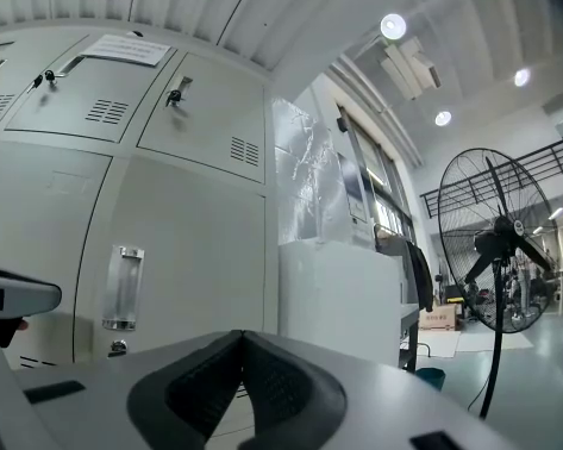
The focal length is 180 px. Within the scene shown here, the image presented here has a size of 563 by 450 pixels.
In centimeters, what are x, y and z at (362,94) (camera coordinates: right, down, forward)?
(183.7, -281.5, 345.0)

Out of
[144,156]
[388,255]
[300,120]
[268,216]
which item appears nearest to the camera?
[144,156]

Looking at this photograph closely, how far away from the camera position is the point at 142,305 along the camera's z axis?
17.2 cm

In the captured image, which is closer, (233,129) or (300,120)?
(233,129)

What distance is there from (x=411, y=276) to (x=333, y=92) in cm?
360.9

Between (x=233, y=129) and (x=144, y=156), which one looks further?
(x=233, y=129)

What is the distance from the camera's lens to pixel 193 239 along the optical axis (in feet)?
0.81

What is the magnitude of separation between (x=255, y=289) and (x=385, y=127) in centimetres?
525.6

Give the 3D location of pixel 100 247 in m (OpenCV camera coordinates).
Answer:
(-0.236, 0.024, 0.163)

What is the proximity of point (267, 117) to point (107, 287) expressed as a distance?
20.97 inches

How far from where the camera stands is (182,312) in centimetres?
20.4

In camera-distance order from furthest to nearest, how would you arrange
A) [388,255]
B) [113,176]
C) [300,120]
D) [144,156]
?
[388,255], [300,120], [144,156], [113,176]

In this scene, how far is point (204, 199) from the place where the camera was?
281 mm

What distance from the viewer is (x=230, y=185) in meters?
0.33

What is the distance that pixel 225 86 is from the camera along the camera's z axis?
41.6 centimetres

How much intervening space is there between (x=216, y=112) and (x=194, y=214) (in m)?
0.27

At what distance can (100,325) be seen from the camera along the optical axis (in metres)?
0.13

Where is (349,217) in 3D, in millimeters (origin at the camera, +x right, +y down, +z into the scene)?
(285, -34, 753)

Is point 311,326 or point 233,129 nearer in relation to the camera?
point 311,326

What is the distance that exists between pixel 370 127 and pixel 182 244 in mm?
5029

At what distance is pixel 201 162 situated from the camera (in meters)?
0.30

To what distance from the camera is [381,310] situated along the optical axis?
0.47m

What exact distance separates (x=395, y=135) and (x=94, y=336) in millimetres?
5913
